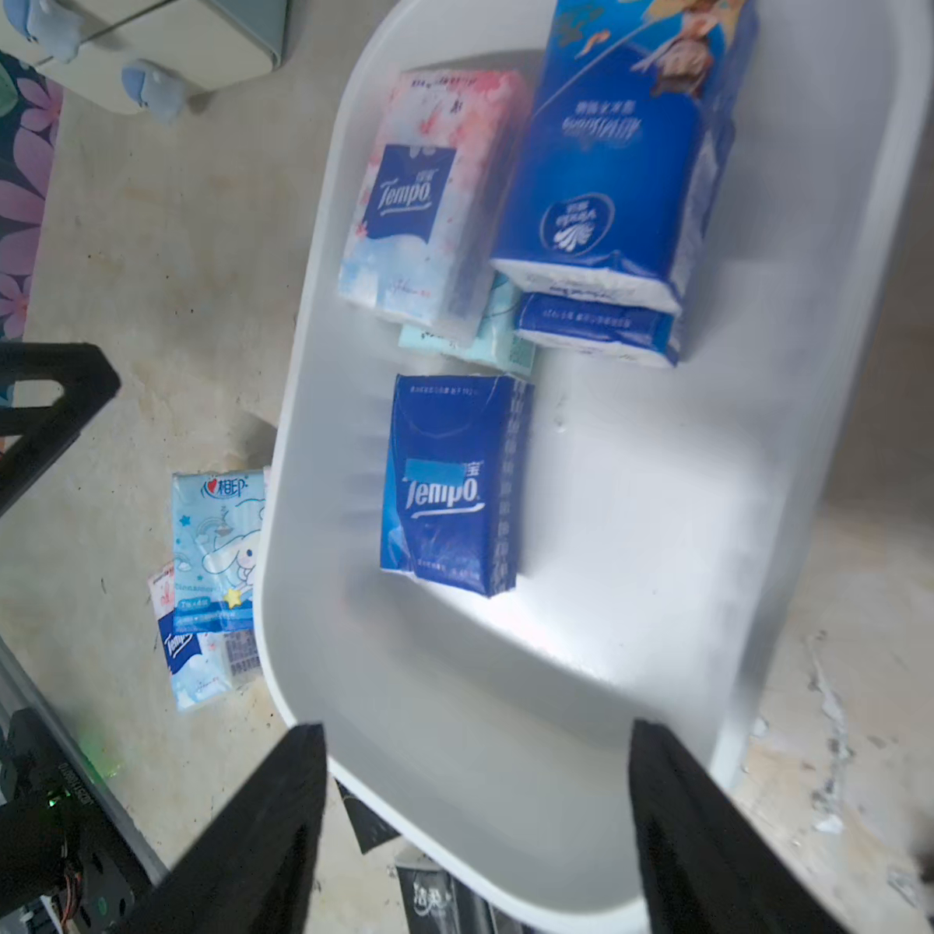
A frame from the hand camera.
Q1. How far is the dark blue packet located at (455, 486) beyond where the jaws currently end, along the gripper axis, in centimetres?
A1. around 10.1 cm

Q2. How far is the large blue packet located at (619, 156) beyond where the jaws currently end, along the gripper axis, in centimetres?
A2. around 8.6 cm

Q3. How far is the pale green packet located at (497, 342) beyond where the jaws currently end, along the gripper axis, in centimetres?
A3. around 11.6 cm

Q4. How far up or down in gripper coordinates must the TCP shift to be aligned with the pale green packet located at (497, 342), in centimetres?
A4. 4.0 cm up

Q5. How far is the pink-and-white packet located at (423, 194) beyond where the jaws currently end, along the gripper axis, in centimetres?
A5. around 11.4 cm

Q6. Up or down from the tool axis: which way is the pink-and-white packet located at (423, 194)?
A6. up

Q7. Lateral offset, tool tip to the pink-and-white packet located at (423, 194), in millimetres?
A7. 11 mm to the left

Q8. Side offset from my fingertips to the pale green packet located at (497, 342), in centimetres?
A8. 1.4 cm to the right

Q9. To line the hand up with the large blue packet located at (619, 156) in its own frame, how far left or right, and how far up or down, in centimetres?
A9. 4.0 cm to the right; 9.2 cm up

